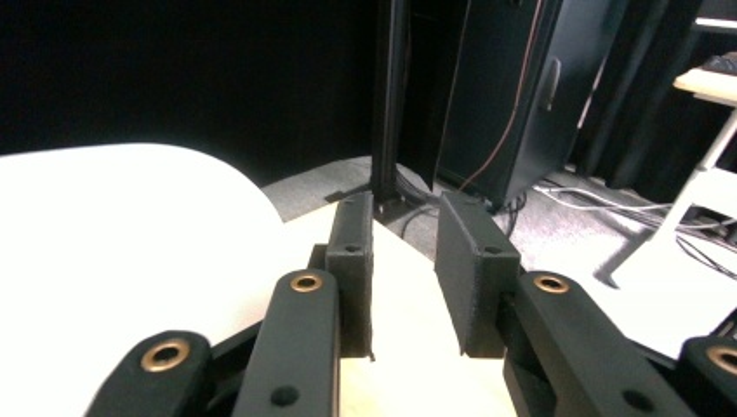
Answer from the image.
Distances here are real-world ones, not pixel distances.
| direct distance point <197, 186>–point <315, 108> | 143.4 cm |
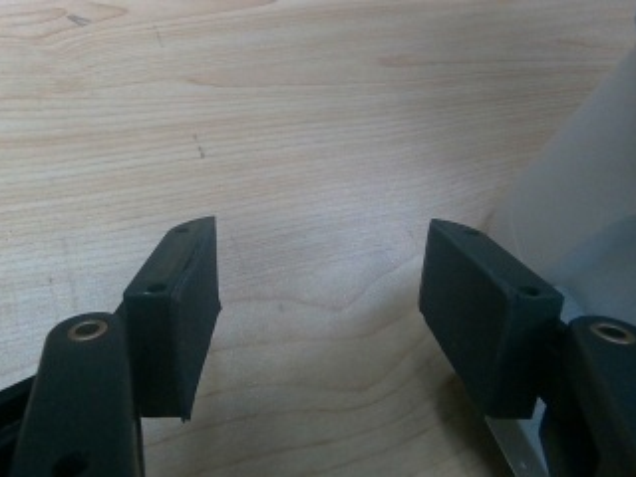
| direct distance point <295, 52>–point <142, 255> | 12.0 cm |
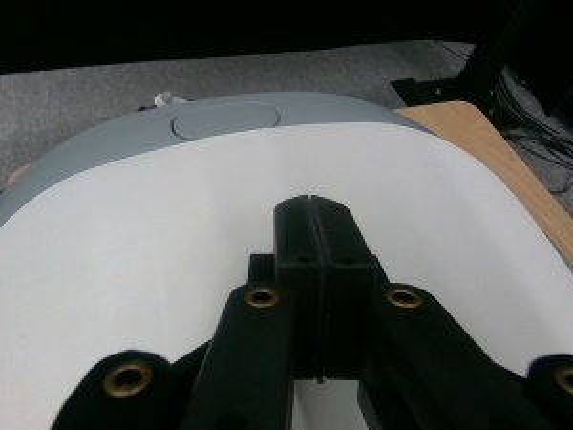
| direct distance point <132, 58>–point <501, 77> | 124.1 cm |
